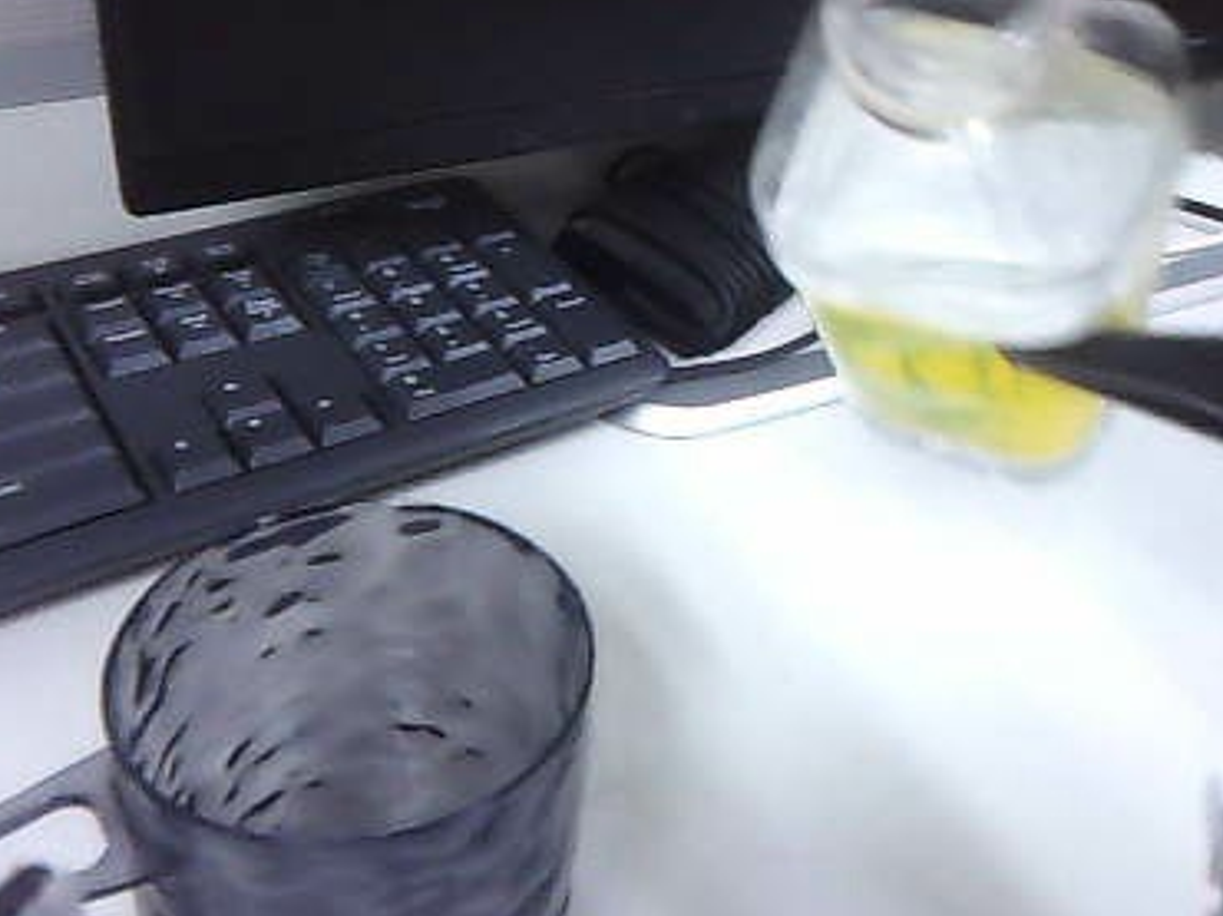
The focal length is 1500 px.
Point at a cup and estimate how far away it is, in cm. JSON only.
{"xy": [335, 785], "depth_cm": 29.5}
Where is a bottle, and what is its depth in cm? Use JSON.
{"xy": [973, 140], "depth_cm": 20.3}
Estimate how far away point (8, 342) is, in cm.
41.8
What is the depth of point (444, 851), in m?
0.22
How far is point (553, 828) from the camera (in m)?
0.24
